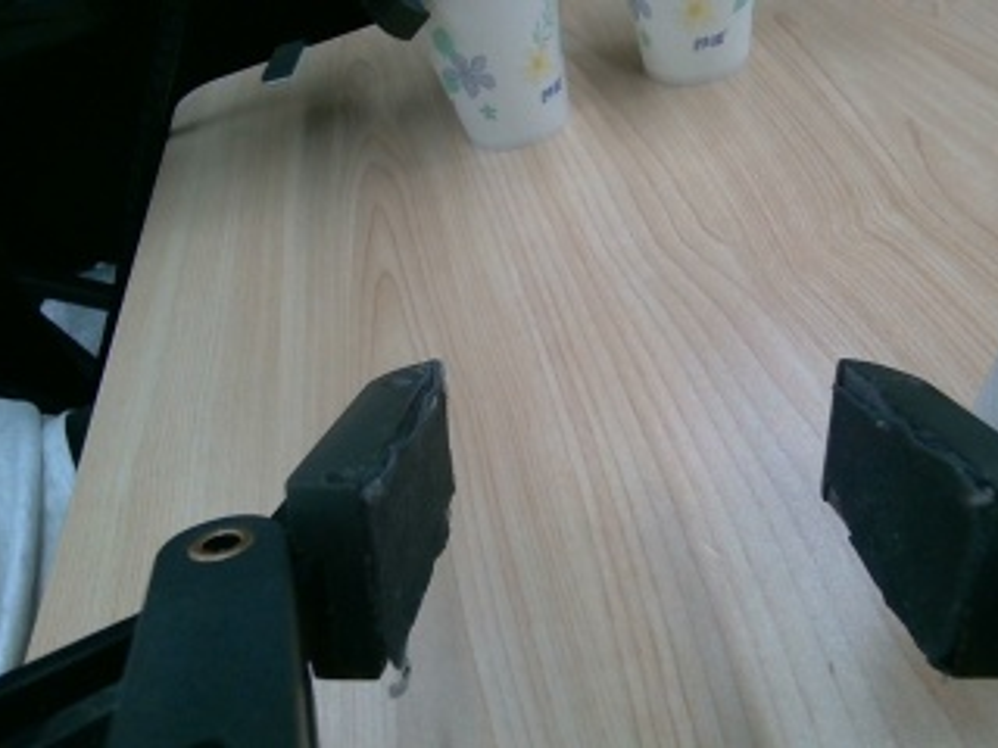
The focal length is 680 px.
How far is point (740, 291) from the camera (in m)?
0.238
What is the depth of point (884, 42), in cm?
31.7
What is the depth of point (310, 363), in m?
0.259
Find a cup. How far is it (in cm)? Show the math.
Location: (497, 48)
Opposite edges: (440, 78), (564, 64)
Span in pixels = √((564 − 440)² + (78 − 64)²) = 125 px
Actual span ≈ 5.6 cm
Depth = focal length × actual span ÷ span in pixels = 680 × 5.6 ÷ 125 = 30.5 cm
